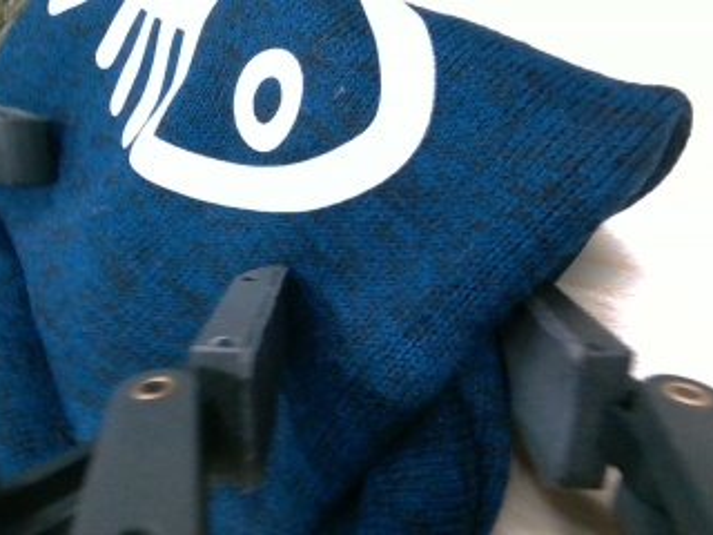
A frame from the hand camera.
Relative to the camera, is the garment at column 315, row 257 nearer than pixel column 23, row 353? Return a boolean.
True
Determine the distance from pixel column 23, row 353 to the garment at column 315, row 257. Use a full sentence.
Measured in 3D, the distance from pixel column 23, row 353 to the garment at column 315, row 257 is 9.1 cm.
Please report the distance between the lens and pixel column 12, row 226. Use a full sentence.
Looking through the camera, pixel column 12, row 226 is about 14.3 cm away.
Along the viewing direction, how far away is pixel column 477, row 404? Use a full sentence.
Measured from the camera, pixel column 477, row 404 is 7.9 cm away.
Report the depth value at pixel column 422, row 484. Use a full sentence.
As far as I can tell, pixel column 422, row 484 is 7.6 cm from the camera.
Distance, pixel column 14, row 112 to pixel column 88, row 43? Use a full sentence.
distance from pixel column 14, row 112 to pixel column 88, row 43 is roughly 3.4 cm
